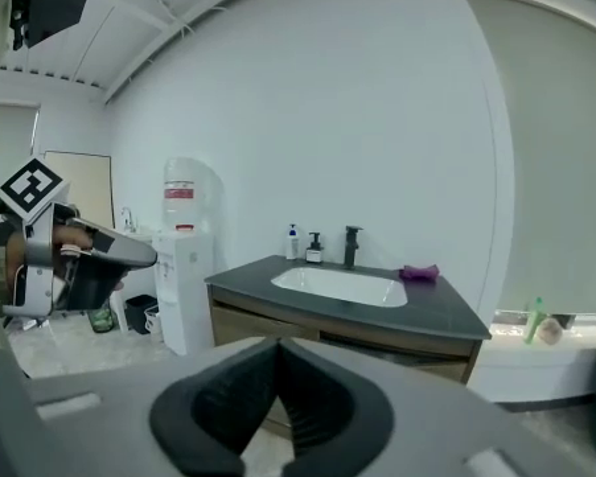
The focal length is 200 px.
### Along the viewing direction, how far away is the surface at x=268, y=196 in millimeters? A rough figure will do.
1002 mm.

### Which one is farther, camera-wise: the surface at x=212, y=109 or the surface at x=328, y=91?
The surface at x=212, y=109.

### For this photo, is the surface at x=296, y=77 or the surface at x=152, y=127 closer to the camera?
The surface at x=296, y=77.

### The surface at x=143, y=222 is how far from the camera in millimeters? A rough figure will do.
1527 mm.

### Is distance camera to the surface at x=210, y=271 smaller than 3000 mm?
Yep.

